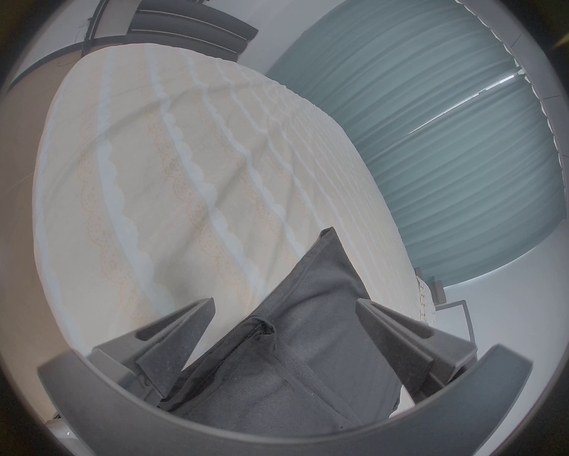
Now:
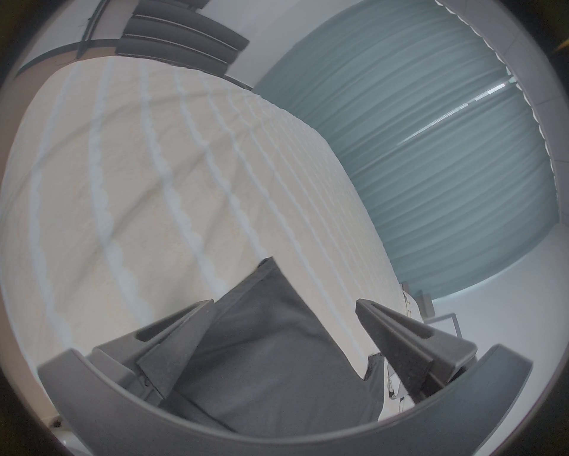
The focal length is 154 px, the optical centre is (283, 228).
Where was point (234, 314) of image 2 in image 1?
[314, 273]
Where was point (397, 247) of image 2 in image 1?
[410, 233]
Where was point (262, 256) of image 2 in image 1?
[322, 228]
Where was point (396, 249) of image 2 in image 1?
[409, 235]
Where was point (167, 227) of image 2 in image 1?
[257, 200]
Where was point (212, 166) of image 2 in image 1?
[274, 151]
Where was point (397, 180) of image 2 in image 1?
[411, 168]
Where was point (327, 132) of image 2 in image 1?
[341, 120]
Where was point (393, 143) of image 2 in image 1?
[406, 131]
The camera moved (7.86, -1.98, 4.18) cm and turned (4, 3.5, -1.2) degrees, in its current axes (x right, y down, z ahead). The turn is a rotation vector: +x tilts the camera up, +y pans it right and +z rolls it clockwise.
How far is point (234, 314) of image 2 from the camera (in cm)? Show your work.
Match in image 1: (314, 273)
Lens distortion: too large to triangulate
Depth: about 14.5 cm
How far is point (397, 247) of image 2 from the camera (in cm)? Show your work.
Match in image 1: (410, 233)
Lens distortion: too large to triangulate
Depth: about 132.6 cm
